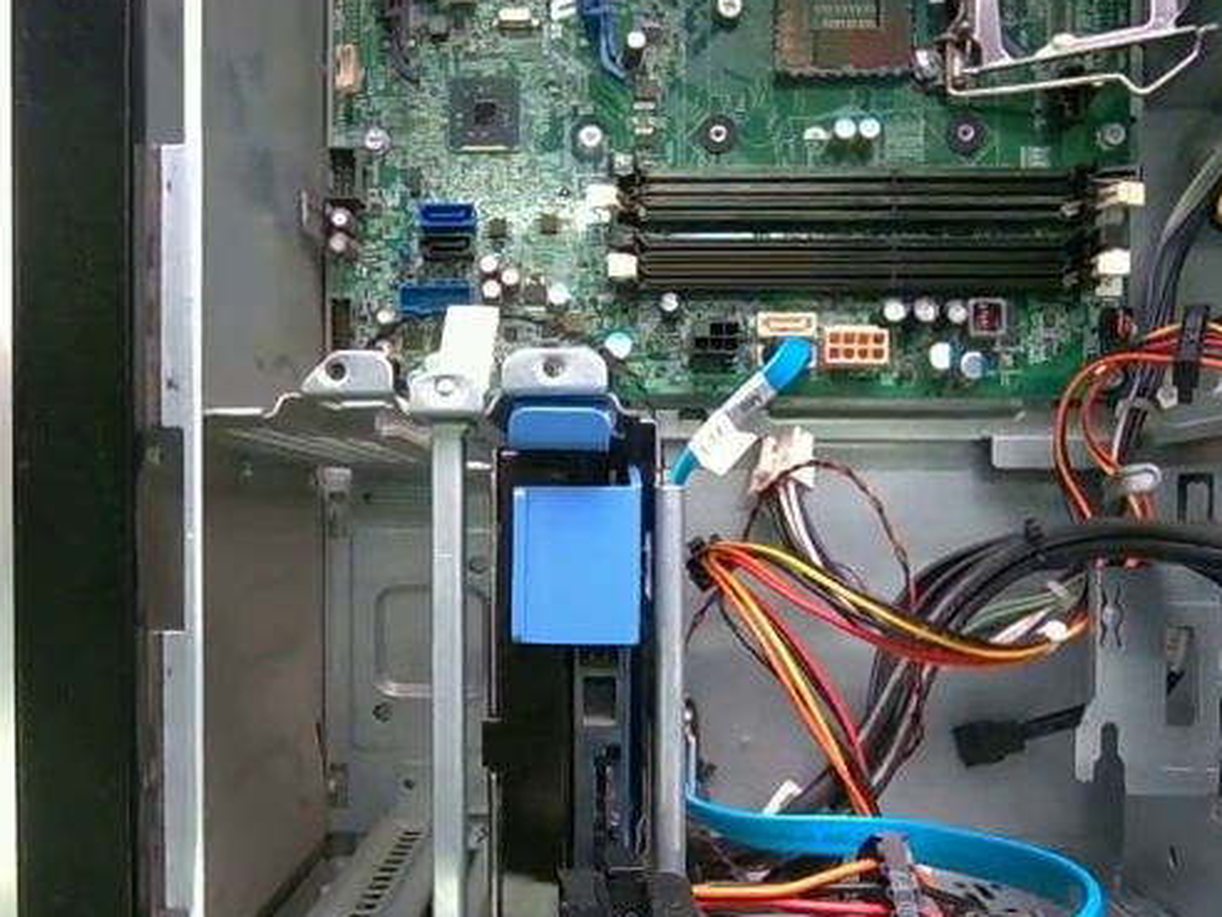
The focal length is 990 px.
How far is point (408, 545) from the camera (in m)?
0.32
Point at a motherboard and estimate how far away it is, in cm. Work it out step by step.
Position in the image: (679, 145)
Edges: (331, 167), (1126, 167)
Apparent size = 1126 - 331 = 795 px
Real size: about 23.7 cm
Depth = focal length * real size / apparent size = 990 * 23.7 / 795 = 29.5 cm
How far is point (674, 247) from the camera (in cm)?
29.6
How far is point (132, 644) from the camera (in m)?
0.15
